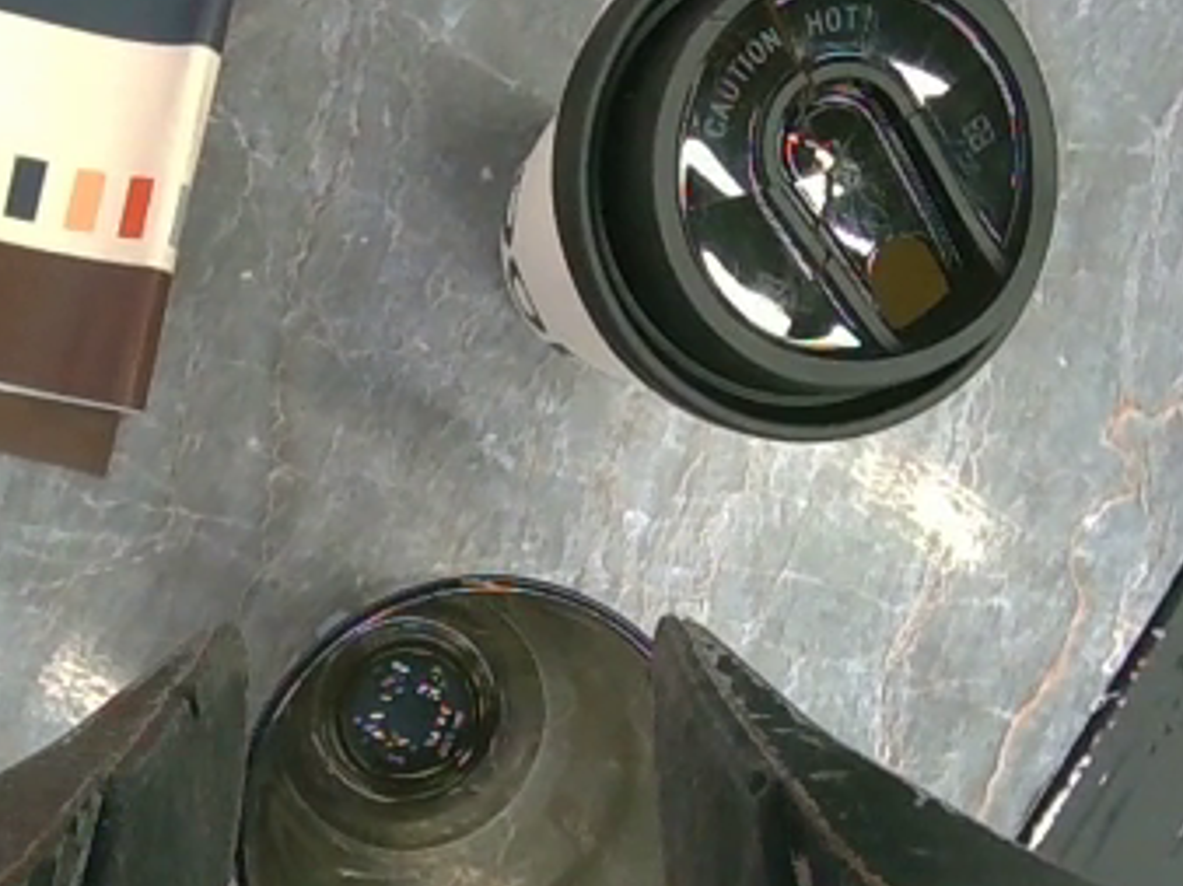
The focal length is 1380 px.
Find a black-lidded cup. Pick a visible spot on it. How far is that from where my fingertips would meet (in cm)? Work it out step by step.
Where the fingertips would meet: pixel (445, 653), depth: about 14.9 cm
Black-lidded cup: pixel (785, 194), depth: about 21.9 cm
Forward = object depth - fingertip depth = 21.9 - 14.9 = 7.0 cm
Right of the fingertips: about 5.3 cm
Down from the fingertips: about -6.4 cm
Straight-line distance = sqrt(forward^2 + right^2 + down^2) = sqrt(7.0^2 + 5.3^2 + (-6.4)^2) = 10.9 cm
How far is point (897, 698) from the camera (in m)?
0.36
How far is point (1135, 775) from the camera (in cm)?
37.5
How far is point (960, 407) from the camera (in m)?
0.36
